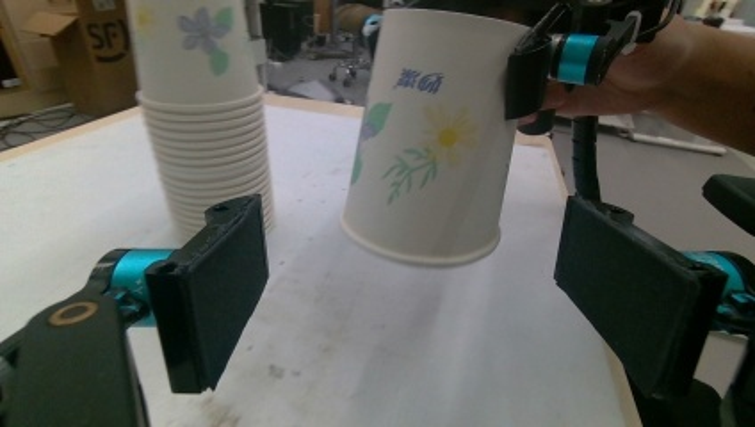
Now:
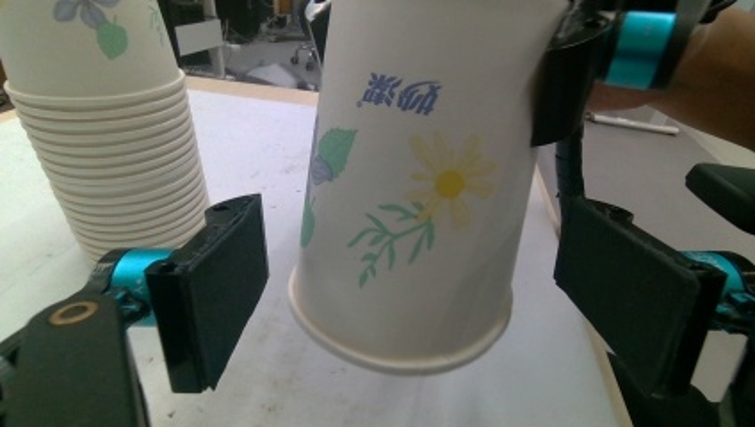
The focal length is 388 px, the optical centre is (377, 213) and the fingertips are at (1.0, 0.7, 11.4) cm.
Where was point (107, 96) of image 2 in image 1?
[209, 104]
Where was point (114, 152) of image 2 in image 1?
[208, 147]
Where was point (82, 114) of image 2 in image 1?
[189, 117]
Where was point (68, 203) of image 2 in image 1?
[170, 186]
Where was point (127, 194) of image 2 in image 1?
[214, 181]
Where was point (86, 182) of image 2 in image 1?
[185, 170]
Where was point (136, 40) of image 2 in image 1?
[234, 62]
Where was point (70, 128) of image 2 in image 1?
[179, 128]
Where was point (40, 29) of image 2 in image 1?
[171, 54]
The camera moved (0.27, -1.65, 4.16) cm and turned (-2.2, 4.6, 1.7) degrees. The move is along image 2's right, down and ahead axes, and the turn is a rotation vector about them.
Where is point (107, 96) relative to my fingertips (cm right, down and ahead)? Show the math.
In image 1: (209, 104)
Lens distortion: small
Without the rotation = (209, 104) rotated by (2.2, -4.6, -1.7) degrees = (165, 89)
Disparity in x = 165 - 107 = 58 px
Pixels from centre = 165 - 377 = -212 px
Depth = (focal length * move right - pixels from centre * move ahead) / disparity = (388 * 0.27 - (-212) * 4.16) / 58 = (104.76 - (-881.92)) / 58 = 986.68 / 58 = 17.0 cm
Right of the camera: about -12.0 cm
Down from the camera: about -5.2 cm
From the fingertips = (right, down, depth) - fingertips = (-12.0, -5.2, 17.0) - (1.0, 0.7, 11.4) = (-13.0, -5.9, 5.6) cm
Between the fingers? no
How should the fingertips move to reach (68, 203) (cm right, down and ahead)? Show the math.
In image 1: (170, 186)
Lens distortion: small
Without the rotation = (170, 186) rotated by (2.2, -4.6, -1.7) degrees = (126, 176)
Disparity in x = 126 - 68 = 58 px
Pixels from centre = 126 - 377 = -251 px
Depth = (focal length * move right - pixels from centre * move ahead) / disparity = (388 * 0.27 - (-251) * 4.16) / 58 = (104.76 - (-1044.16)) / 58 = 1148.92 / 58 = 19.8 cm
Right of the camera: about -16.0 cm
Down from the camera: about -0.5 cm
From the fingertips = (right, down, depth) - fingertips = (-16.0, -0.5, 19.8) - (1.0, 0.7, 11.4) = (-17.0, -1.2, 8.4) cm
Between the fingers? no
